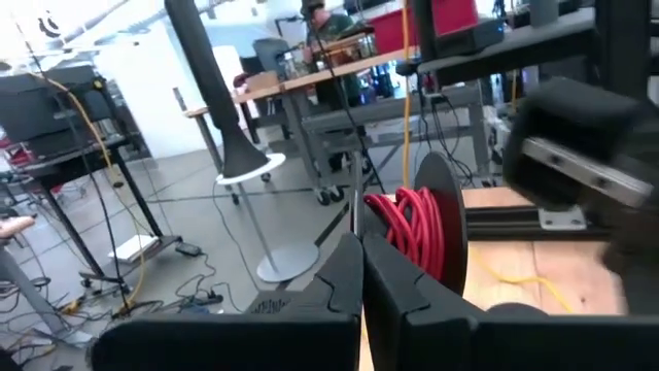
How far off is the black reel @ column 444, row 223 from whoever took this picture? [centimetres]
12.8

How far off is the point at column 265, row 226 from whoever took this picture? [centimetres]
262.7

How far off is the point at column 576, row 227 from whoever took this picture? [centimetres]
44.6

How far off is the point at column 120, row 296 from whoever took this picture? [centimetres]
217.5

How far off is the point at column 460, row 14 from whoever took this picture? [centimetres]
153.3

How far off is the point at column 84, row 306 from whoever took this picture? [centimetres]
218.1

